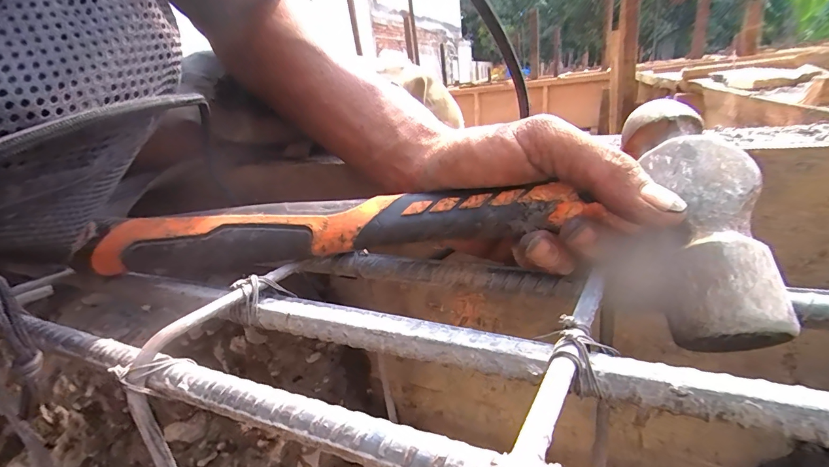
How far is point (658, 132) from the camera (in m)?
0.165
